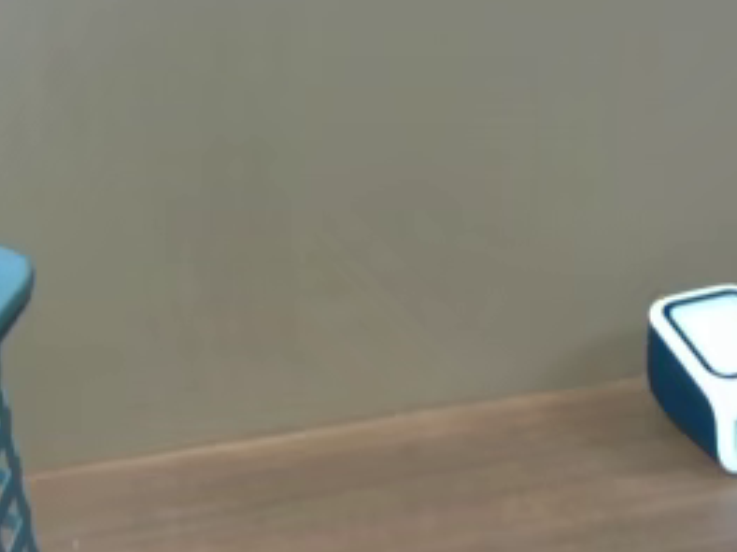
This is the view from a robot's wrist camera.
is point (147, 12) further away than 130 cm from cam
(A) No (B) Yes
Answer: A
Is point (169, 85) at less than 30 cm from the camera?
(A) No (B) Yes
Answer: A
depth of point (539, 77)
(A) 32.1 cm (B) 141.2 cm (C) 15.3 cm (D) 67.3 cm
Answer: D
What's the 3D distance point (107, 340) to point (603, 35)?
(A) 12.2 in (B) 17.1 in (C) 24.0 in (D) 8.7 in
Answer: B
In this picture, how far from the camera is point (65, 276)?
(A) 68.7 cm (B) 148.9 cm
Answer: A
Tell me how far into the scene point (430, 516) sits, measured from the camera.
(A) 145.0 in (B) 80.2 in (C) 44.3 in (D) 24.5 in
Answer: D
